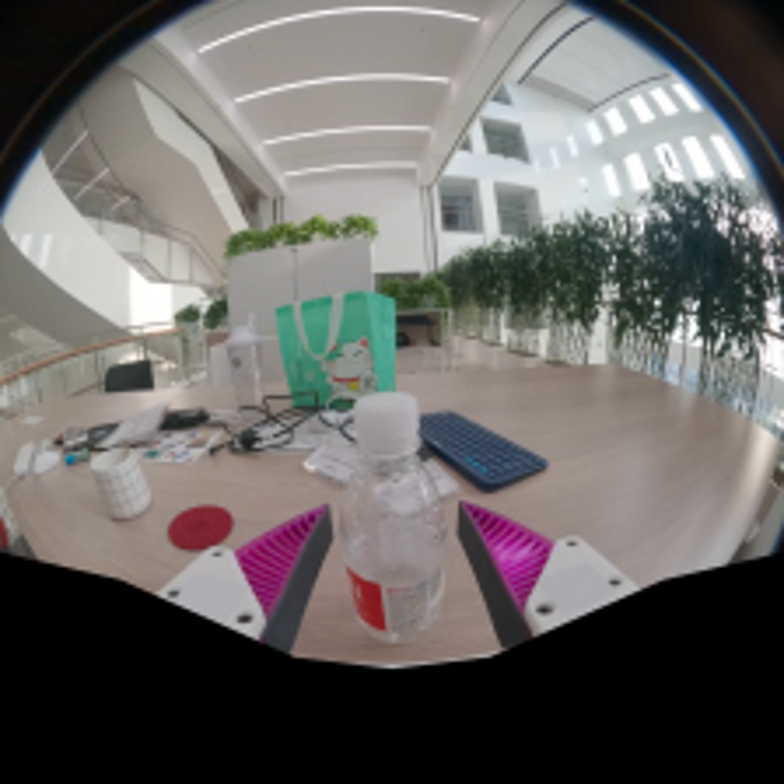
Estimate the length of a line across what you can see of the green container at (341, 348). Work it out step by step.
True size ≈ 21.2 cm
Edge pixels: (331, 299), (351, 395)
Size in the image = √((351 − 331)² + (395 − 299)²) = 98 px
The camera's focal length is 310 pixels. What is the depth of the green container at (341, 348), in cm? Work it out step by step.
Depth = focal length × true size ÷ size in the image = 310 × 21.2 ÷ 98 = 67.1 cm
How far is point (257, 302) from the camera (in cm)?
278.3
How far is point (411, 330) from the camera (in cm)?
308.2
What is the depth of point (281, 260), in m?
2.733
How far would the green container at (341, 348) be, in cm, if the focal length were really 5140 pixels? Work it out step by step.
Depth = focal length × true size ÷ size in the image = 5140 × 21.2 ÷ 98 = 1111.9 cm
